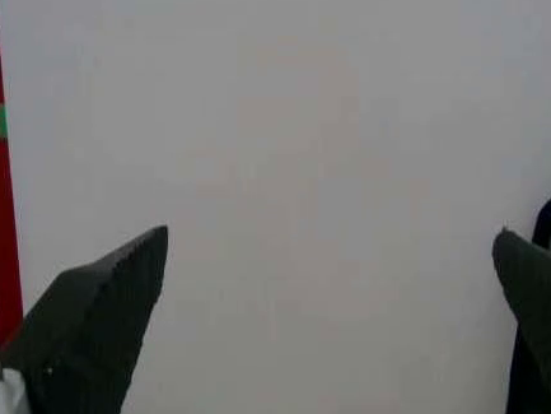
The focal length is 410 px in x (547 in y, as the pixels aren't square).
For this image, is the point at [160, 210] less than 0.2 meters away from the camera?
Nope.

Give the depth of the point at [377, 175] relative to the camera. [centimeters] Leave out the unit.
45.2

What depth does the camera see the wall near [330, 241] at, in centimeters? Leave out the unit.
46.7

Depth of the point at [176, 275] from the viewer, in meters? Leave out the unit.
0.493

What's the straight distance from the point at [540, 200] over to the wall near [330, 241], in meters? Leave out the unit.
0.228

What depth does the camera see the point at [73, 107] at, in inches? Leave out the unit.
19.0

